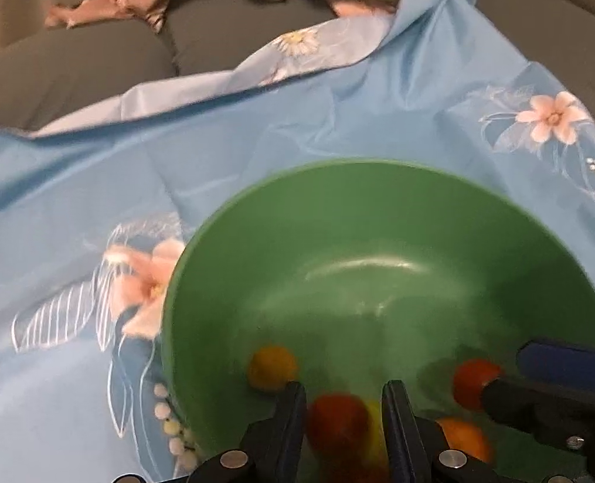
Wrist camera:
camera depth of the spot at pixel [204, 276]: 0.17 meters.
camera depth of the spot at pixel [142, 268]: 0.22 meters.
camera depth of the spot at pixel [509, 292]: 0.20 meters.
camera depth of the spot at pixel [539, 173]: 0.40 meters.
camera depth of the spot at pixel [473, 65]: 0.51 meters.
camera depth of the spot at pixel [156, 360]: 0.17 meters.
